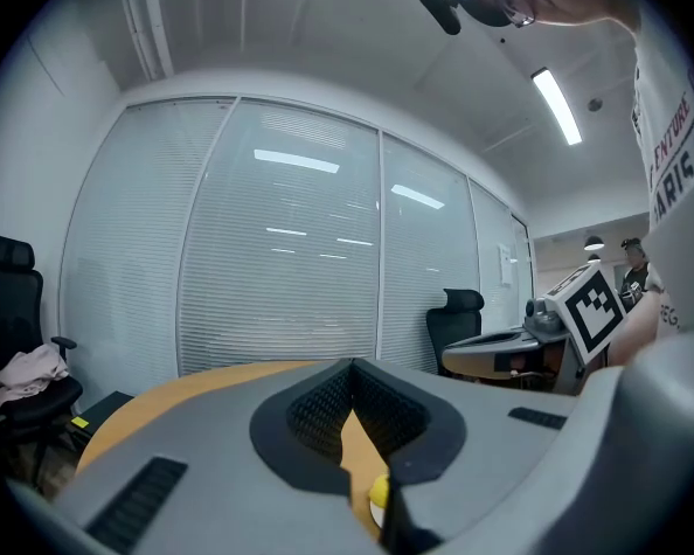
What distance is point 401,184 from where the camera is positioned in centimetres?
113.6

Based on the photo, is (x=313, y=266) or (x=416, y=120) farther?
(x=416, y=120)

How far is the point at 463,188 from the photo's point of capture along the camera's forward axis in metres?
1.42

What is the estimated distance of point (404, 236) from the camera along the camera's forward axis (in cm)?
109.9

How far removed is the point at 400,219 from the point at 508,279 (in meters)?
1.68

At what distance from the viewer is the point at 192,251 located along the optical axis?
2.292 ft

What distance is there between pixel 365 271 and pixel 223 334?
2.624 feet

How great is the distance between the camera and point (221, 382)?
1.651 ft

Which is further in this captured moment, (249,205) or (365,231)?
(365,231)

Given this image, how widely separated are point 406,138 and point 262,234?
136.7 centimetres

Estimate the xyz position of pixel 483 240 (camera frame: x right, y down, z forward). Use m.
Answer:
(1.338, -0.365, 1.453)

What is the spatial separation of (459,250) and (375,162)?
0.95 metres

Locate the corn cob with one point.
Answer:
[380,493]

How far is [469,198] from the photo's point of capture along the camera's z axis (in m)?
1.44

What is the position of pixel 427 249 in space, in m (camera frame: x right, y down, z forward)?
(0.560, -0.196, 1.158)

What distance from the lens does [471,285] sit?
131.3 centimetres

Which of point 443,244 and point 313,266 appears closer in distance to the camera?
point 313,266

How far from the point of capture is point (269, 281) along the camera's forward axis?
0.82 meters
